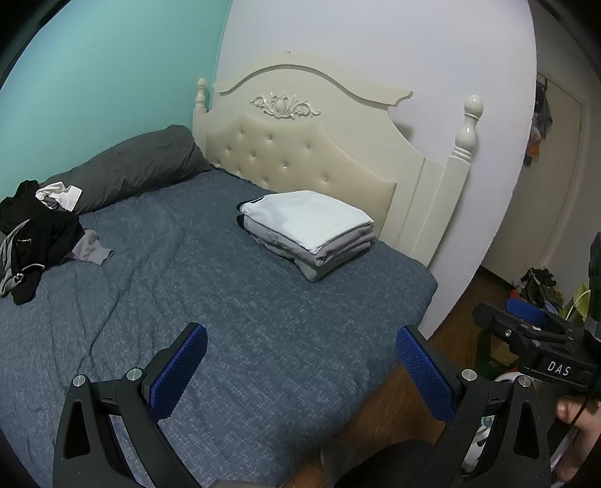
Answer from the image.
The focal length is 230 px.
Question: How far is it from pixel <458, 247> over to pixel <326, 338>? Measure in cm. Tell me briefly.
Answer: The actual distance between pixel <458, 247> and pixel <326, 338> is close to 59.2 cm.

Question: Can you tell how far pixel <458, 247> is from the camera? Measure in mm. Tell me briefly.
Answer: In camera coordinates, pixel <458, 247> has a depth of 692 mm.

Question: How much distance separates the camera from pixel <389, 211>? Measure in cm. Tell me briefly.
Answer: Along the camera's viewing axis, pixel <389, 211> is 73.6 cm out.

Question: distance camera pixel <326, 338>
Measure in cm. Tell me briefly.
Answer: The distance from the camera to pixel <326, 338> is 45.1 cm.

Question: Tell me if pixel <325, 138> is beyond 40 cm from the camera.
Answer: Yep

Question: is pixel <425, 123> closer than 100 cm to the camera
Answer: Yep

